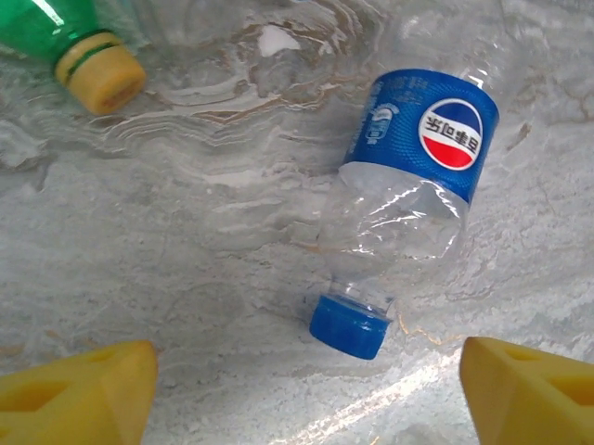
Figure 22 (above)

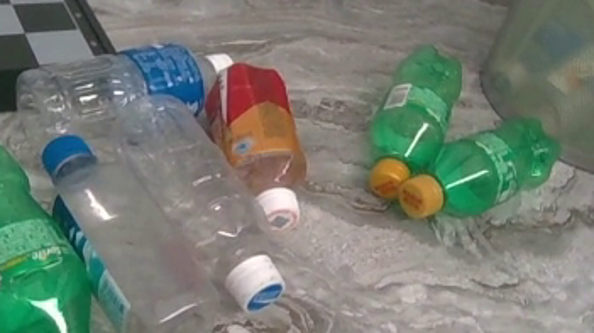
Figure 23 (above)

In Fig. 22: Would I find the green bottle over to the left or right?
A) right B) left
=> B)
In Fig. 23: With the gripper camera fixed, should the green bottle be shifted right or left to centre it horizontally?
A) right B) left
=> B)
